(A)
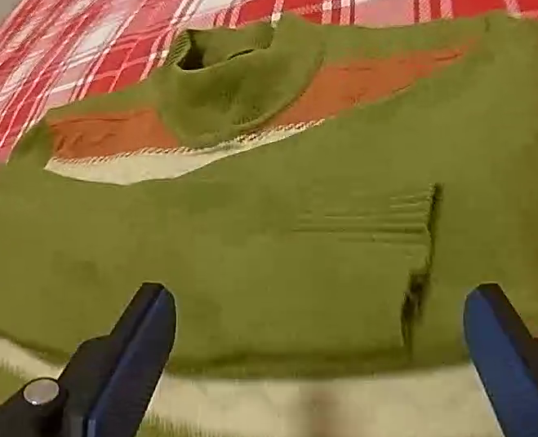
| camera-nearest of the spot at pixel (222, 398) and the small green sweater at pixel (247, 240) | the spot at pixel (222, 398) |
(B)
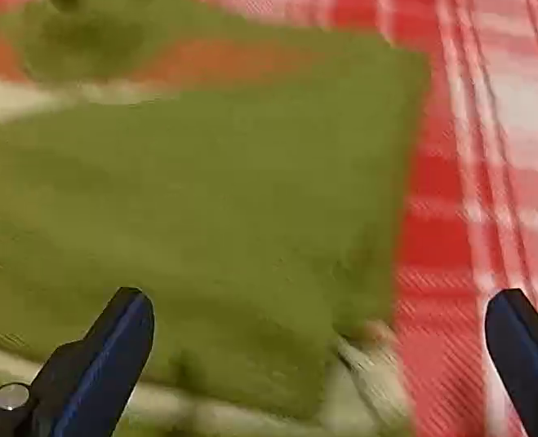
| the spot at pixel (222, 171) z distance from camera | 0.212 m |
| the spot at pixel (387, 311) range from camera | 0.170 m |
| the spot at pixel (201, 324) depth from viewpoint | 0.166 m |
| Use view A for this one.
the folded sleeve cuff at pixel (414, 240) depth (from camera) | 0.186 m |
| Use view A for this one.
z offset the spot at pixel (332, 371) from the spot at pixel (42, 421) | 0.104 m |
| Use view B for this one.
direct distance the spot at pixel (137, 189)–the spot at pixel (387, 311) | 0.113 m |
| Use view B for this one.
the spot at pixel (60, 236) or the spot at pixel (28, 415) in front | the spot at pixel (28, 415) |
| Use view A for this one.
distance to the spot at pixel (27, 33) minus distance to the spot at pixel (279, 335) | 0.537 m |
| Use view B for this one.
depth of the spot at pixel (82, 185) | 0.212 m |
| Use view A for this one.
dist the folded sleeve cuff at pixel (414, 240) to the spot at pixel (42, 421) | 0.147 m |
